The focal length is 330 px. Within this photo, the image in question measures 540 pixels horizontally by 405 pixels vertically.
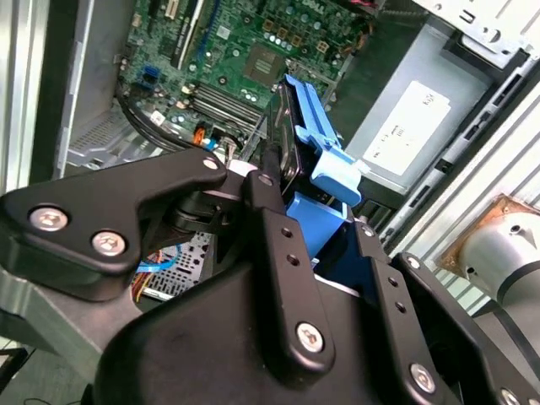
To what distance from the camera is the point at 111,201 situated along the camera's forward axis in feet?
0.247

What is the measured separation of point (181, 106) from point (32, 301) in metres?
0.380

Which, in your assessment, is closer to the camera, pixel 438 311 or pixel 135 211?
pixel 135 211

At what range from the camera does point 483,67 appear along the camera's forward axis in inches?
10.23

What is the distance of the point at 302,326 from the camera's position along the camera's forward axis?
65 millimetres

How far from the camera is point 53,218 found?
6.5 cm

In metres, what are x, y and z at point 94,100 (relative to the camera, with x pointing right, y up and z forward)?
(-0.201, 0.115, 0.383)

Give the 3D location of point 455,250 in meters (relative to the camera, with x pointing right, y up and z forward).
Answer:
(0.311, -0.083, 0.553)

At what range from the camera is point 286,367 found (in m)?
0.059

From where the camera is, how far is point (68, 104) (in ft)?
0.921

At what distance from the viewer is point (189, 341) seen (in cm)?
5.9

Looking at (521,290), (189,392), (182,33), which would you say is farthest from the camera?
(521,290)

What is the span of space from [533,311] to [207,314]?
0.533 metres

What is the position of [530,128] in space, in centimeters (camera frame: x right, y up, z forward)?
(35.8, 9.8, 45.3)

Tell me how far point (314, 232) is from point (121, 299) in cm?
7.8

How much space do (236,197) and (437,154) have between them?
0.264 m

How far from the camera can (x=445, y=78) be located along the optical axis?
27.3cm

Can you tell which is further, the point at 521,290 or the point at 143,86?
the point at 521,290

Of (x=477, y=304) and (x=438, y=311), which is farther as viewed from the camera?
(x=477, y=304)

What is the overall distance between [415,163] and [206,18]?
255 mm

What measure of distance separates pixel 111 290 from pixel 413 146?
296mm

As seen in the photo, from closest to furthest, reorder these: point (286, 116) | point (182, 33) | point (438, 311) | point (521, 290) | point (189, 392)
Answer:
1. point (189, 392)
2. point (438, 311)
3. point (286, 116)
4. point (182, 33)
5. point (521, 290)

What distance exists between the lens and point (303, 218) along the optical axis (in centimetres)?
12.7
